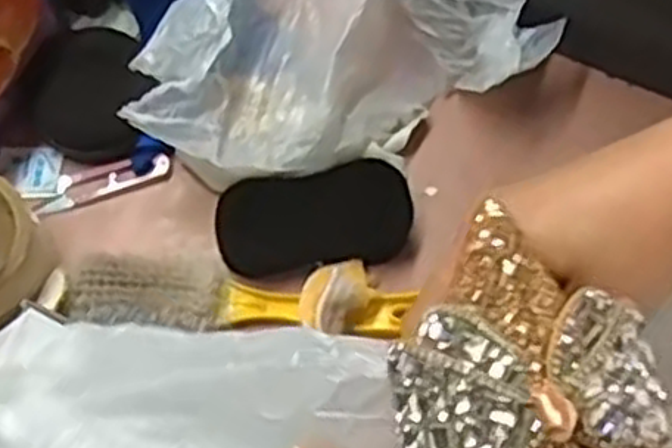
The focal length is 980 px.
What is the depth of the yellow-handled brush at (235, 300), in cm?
62.0
